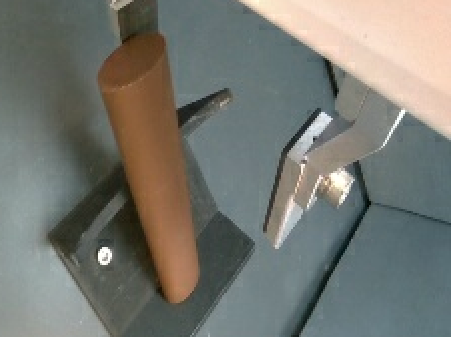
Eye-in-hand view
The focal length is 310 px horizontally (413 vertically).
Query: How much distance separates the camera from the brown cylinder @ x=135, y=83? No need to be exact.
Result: approx. 5 inches
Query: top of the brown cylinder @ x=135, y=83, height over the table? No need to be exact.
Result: approx. 4 inches
